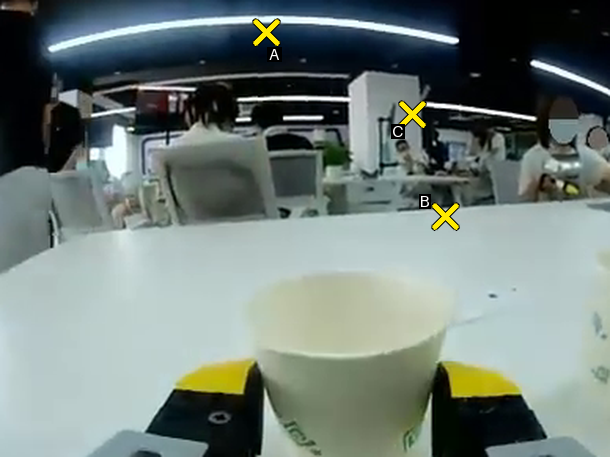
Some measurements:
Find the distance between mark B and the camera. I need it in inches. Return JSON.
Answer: {"answer_in": 29.7}
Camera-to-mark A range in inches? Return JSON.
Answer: {"answer_in": 139.7}
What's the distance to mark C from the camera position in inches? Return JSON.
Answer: {"answer_in": 188.5}
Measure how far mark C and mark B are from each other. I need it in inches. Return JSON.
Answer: {"answer_in": 180.9}
